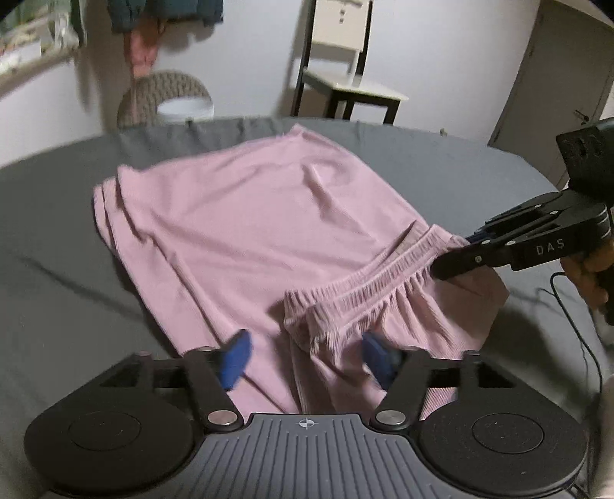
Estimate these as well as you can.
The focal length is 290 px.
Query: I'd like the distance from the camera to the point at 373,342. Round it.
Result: 12 cm.
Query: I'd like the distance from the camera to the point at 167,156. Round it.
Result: 31 cm.
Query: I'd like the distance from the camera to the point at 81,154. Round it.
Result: 29 cm.
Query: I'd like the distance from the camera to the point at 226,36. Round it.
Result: 104 cm.
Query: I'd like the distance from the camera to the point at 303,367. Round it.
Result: 15 cm.
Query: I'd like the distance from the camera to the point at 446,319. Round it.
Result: 20 cm.
